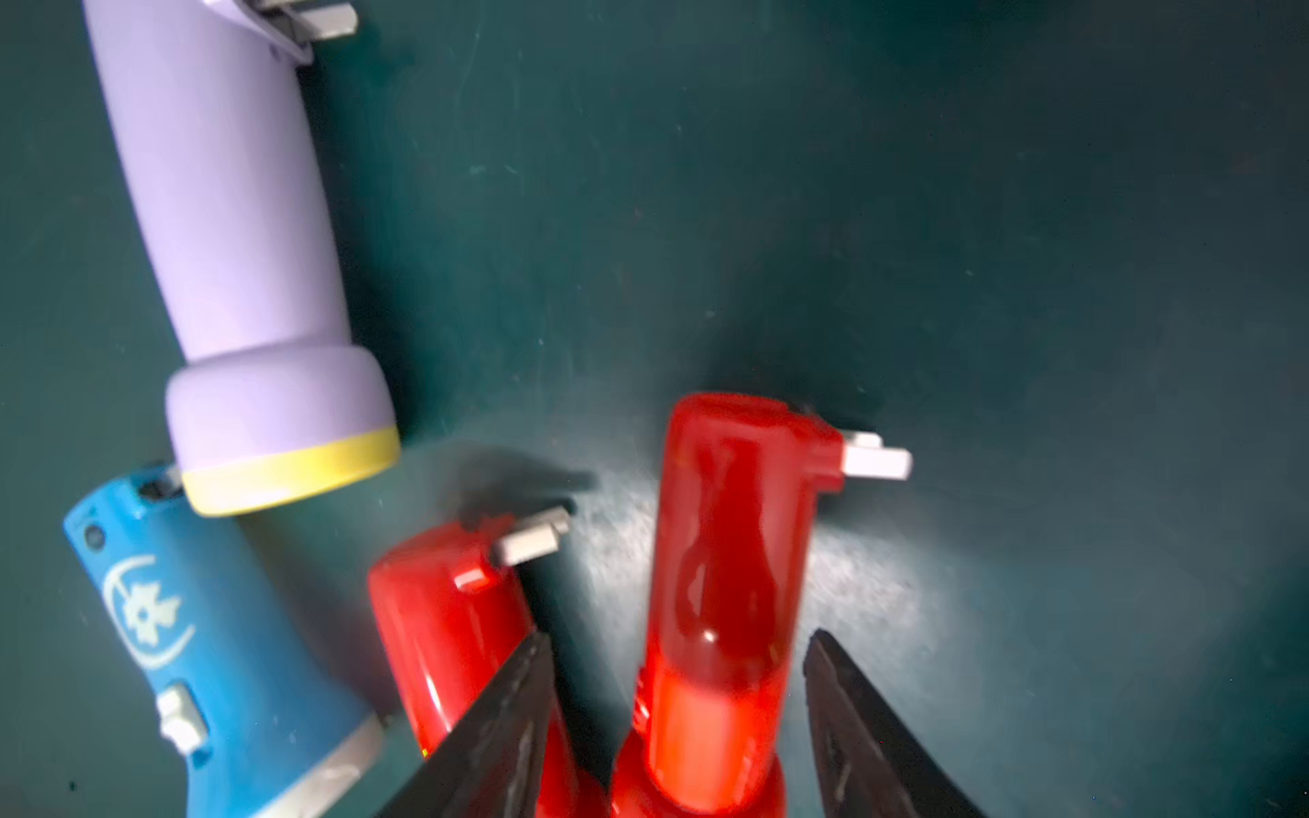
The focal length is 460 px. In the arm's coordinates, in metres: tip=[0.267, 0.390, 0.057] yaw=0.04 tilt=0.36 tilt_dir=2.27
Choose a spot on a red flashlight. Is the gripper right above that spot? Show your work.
Red flashlight: at (731, 537)
Spot straight below the gripper: (676, 648)
Gap right in the picture ≈ 0.011 m
Gap up in the picture ≈ 0.025 m
Picture right, in the arm's axes = (cos(yaw), sin(yaw)) = (cos(0.04), sin(0.04)) = (0.999, 0.040)
Picture up, in the arm's axes = (-sin(yaw), cos(yaw)) = (-0.040, 0.999)
Move = gap right × picture right + gap up × picture up = 0.011 × (0.999, 0.040) + 0.025 × (-0.040, 0.999) = (0.010, 0.025) m
New position = tip + move = (0.267, 0.390) + (0.010, 0.025) = (0.277, 0.415) m
Length of the move = √(0.010² + 0.025²) = 0.027 m
Lined up (within 0.02 m)? 0.027 ≥ 0.02, so no
